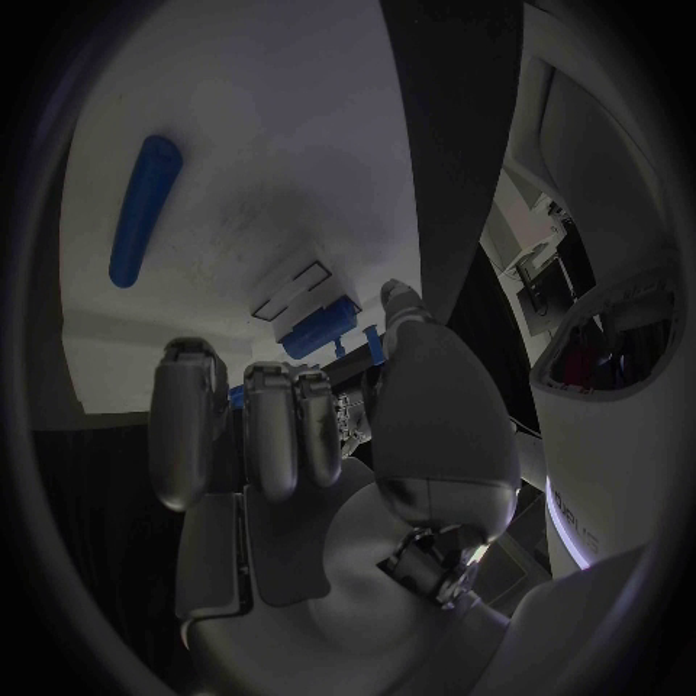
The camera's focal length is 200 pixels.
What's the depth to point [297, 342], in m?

0.15

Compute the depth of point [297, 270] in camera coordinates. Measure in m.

0.11

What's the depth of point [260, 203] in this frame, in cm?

7

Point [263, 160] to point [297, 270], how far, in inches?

2

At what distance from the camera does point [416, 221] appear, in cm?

12

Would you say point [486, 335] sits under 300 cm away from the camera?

yes

